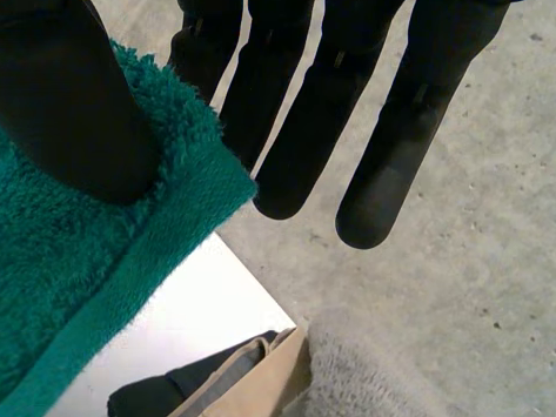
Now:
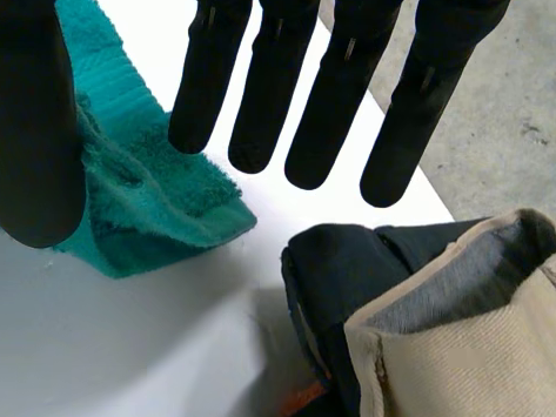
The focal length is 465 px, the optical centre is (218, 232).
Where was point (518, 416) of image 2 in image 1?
out of view
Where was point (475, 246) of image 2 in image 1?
[230, 369]
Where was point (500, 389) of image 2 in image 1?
out of view
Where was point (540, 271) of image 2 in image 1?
[200, 415]
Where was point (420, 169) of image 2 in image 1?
[249, 272]
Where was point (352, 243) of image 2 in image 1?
[145, 391]
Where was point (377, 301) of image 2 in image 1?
out of view
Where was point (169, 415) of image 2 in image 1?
out of view
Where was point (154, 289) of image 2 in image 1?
out of view
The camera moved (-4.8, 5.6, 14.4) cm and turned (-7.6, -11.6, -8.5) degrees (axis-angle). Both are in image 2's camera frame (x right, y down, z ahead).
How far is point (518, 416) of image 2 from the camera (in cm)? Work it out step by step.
Match in image 1: out of view, so can't triangulate
Depth by eye: about 8.6 cm
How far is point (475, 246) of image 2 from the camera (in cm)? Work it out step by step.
Match in image 1: (230, 369)
Lens distortion: small
With the camera's turn undone = (230, 369) rotated by (7.6, 11.6, 8.5) degrees = (308, 314)
Parallax in x = 308 - 475 = -167 px
Pixels from centre = 308 - 218 = 90 px
Depth = (focal length * move right - pixels from centre * move ahead) / parallax = (465 * (-4.8) - 90 * 14.4) / (-167) = (-2232 - 1296) / (-167) = -3528 / (-167) = 21.1 cm
